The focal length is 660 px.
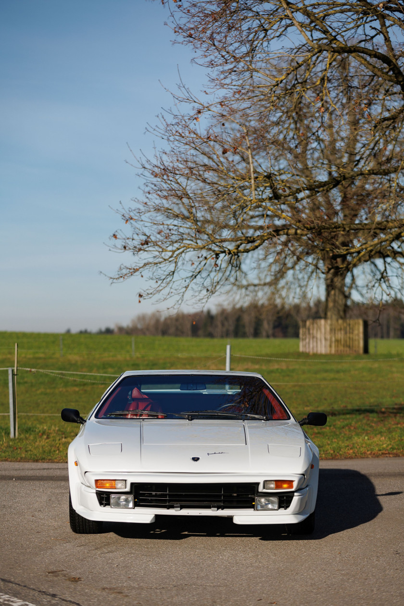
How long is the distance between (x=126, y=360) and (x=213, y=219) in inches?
1201

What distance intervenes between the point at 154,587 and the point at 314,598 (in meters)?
0.96

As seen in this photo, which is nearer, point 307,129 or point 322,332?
point 307,129

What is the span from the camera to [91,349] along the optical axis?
2239 inches

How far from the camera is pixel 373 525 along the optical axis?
564cm

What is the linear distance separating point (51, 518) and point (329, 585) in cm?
282

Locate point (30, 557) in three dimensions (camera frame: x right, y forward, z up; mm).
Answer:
(-1215, 4637, -1797)

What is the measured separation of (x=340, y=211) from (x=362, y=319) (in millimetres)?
26971

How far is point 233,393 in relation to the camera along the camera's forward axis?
21.2 feet

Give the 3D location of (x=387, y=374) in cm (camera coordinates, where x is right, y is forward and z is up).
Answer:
(946, 3347, -367)

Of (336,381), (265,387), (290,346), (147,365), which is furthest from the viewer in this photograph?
(290,346)

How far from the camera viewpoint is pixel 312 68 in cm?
1070

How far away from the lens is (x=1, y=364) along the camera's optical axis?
1628 inches

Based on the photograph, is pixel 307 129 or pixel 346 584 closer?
pixel 346 584

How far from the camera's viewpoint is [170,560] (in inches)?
179

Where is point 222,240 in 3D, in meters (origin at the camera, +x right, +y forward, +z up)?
(0.36, 11.23, 1.07)

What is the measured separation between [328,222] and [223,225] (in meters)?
1.81

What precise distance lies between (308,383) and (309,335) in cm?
1560

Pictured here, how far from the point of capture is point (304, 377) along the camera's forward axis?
31125 mm

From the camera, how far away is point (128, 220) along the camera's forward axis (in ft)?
37.7

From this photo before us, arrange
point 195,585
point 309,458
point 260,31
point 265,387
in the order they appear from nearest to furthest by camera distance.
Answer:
1. point 195,585
2. point 309,458
3. point 265,387
4. point 260,31

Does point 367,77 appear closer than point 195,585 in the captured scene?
No

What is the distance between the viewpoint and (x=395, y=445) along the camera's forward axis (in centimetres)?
1088
